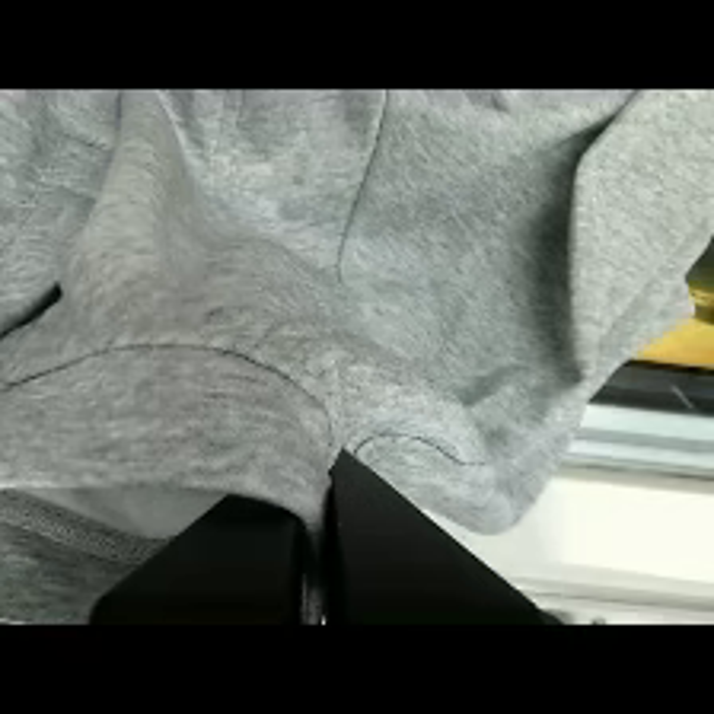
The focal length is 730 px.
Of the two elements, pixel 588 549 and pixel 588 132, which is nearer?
pixel 588 132

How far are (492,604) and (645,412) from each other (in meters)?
0.322

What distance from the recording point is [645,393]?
38.8 cm

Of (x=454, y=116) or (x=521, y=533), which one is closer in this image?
(x=454, y=116)

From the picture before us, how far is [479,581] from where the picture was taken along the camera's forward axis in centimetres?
11.5

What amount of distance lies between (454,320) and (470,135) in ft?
0.267

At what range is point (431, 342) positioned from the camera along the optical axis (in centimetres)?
33.4

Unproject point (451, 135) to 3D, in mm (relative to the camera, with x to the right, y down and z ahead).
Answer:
(56, -103, 290)

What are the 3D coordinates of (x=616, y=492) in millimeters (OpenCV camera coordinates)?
(173, 55, 413)

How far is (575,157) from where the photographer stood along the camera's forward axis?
29.3 centimetres

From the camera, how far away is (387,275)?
324 mm

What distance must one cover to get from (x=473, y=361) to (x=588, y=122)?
0.358 ft

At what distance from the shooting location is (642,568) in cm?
43.5

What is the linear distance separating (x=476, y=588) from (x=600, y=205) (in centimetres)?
23.1

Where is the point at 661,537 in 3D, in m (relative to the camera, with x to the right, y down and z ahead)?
(0.204, 0.083, 0.425)

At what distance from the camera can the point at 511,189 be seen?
304mm

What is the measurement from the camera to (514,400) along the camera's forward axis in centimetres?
33.3

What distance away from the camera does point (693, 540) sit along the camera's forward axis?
16.72 inches

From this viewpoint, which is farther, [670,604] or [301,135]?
[670,604]

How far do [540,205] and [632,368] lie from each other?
4.82 inches

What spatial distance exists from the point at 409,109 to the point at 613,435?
0.216 metres
